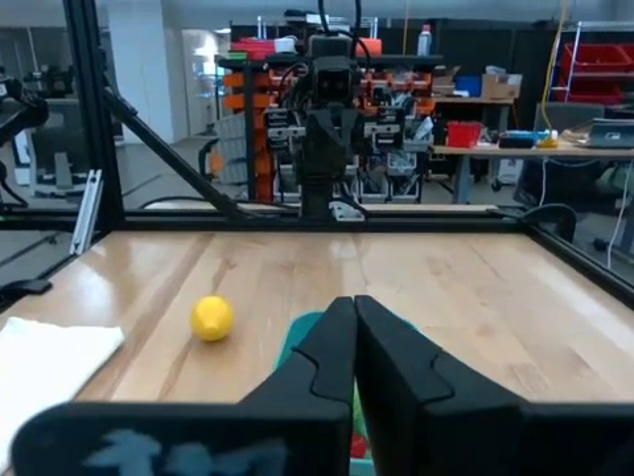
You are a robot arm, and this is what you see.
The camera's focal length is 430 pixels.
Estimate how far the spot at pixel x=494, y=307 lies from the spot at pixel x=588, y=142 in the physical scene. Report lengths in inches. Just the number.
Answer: 93.3
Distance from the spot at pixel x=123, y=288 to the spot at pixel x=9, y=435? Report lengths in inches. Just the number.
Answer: 9.7
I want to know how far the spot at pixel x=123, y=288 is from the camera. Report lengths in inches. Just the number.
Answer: 20.9
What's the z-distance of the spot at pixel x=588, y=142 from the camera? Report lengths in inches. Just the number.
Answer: 93.9
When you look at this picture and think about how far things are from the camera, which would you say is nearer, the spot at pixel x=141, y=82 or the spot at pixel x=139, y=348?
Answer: spot at pixel x=139, y=348
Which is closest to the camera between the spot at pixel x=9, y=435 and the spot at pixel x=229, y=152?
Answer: spot at pixel x=9, y=435
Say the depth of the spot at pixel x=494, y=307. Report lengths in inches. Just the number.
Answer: 19.5
